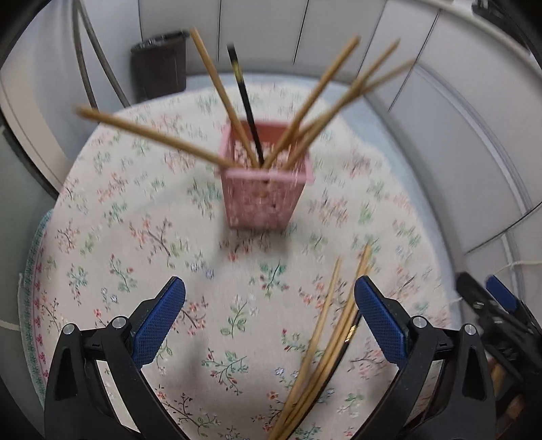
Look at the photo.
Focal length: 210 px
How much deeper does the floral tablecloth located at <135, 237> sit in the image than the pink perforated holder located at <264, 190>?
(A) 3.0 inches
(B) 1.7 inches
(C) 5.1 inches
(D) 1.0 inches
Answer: (B)
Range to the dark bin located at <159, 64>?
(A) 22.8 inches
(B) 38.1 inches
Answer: (A)
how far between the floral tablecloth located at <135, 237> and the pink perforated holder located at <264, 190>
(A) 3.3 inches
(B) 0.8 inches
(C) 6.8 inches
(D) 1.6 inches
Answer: (C)
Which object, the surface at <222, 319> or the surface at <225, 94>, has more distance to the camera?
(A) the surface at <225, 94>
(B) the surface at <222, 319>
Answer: (B)
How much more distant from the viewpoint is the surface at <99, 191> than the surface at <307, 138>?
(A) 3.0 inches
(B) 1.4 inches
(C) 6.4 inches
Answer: (A)
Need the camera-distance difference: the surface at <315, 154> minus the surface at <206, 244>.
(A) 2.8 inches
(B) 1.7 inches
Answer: (A)
